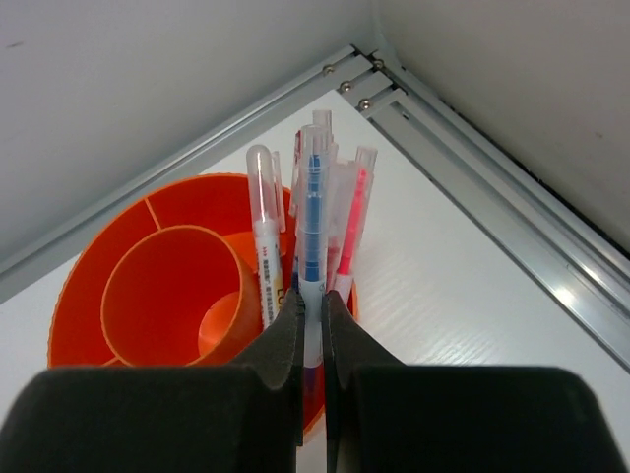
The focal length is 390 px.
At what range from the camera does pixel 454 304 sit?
0.258 m

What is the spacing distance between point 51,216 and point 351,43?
337 mm

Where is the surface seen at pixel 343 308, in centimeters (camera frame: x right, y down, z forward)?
(0.7, 2.2, 12.0)

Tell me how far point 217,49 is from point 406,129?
0.581 ft

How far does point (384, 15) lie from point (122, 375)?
43.5cm

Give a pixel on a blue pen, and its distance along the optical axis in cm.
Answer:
(312, 212), 12.8 cm

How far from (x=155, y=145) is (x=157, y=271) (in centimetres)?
20.9

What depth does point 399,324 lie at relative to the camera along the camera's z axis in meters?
0.257

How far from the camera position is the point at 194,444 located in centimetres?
3.0

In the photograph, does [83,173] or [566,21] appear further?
[83,173]

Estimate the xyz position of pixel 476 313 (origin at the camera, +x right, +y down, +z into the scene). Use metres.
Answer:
(0.103, 0.049, 0.253)

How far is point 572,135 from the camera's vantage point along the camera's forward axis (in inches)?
11.24

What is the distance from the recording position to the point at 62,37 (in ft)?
0.858

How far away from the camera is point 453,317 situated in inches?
10.01

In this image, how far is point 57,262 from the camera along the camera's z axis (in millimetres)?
330

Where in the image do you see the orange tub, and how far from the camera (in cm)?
(85, 266), 20.0 cm

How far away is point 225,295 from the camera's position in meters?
0.241

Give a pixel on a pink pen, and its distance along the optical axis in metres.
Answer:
(352, 233), 0.159 metres

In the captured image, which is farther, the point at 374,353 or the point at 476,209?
the point at 476,209

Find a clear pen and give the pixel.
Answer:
(265, 247)

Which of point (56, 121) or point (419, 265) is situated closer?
point (419, 265)
